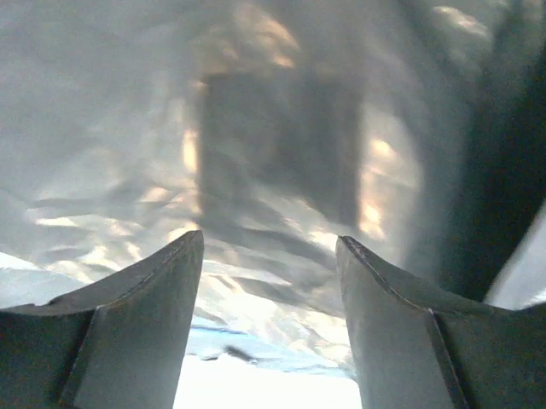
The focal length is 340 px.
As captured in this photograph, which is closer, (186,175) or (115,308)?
(115,308)

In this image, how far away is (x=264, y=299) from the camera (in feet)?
0.869

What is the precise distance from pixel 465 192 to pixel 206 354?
268 millimetres

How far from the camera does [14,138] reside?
0.225 meters

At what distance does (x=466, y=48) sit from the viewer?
14.9 cm

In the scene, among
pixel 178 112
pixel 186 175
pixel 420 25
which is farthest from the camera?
pixel 186 175

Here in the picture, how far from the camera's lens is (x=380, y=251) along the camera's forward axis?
0.219 m

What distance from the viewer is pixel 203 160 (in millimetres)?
207

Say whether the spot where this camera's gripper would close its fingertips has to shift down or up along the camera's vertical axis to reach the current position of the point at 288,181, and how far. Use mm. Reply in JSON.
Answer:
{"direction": "up", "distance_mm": 31}

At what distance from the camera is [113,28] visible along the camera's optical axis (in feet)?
0.569

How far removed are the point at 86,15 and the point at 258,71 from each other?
0.095m

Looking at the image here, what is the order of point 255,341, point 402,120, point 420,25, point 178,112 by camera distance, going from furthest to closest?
point 255,341, point 178,112, point 402,120, point 420,25

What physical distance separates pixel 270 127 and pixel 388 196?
8.0 centimetres

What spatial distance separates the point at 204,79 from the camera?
0.588 feet

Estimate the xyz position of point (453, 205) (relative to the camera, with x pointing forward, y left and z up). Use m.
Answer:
(0.191, -0.103, -0.001)

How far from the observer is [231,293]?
0.268 meters

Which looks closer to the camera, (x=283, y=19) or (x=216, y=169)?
(x=283, y=19)

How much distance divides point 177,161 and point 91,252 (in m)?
0.128

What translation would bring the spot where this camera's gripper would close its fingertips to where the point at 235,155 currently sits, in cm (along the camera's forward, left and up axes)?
(5.1, 2.0, 4.7)

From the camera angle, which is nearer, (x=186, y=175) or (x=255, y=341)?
(x=186, y=175)

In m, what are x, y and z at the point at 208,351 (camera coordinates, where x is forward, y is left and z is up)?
(0.317, 0.063, -0.141)

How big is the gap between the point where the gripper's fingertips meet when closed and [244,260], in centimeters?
10.1

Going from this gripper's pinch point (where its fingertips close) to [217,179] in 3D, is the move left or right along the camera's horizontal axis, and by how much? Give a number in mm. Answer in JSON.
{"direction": "left", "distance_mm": 33}

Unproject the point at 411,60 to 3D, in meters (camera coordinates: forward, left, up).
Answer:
(0.156, -0.064, 0.067)

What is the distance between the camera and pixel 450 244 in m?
0.205

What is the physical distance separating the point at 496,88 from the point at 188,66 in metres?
0.152

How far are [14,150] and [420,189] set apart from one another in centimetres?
26.9
